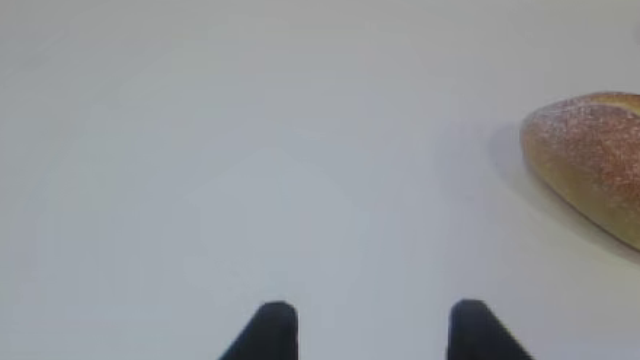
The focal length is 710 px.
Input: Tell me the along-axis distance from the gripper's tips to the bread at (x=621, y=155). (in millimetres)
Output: 223
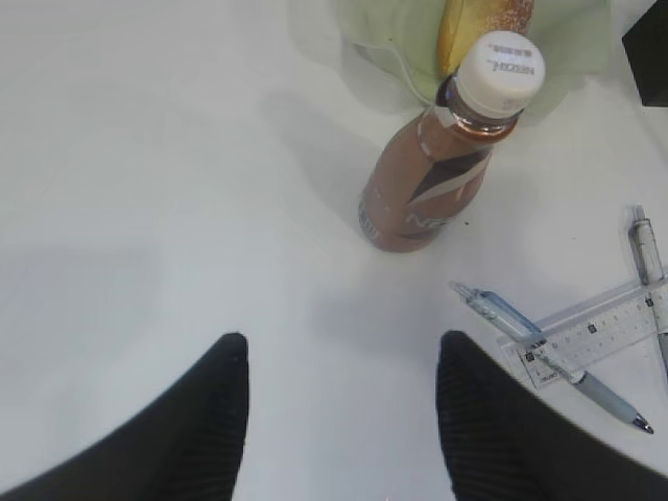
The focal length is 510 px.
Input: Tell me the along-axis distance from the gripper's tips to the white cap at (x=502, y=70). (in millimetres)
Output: 109
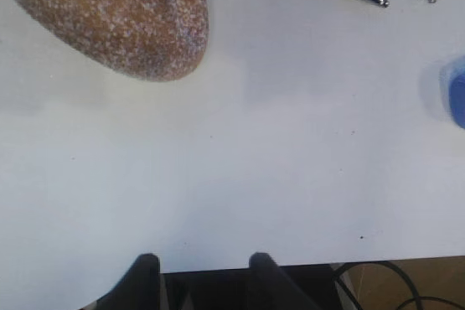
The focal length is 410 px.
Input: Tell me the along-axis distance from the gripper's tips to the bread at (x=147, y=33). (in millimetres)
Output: 64
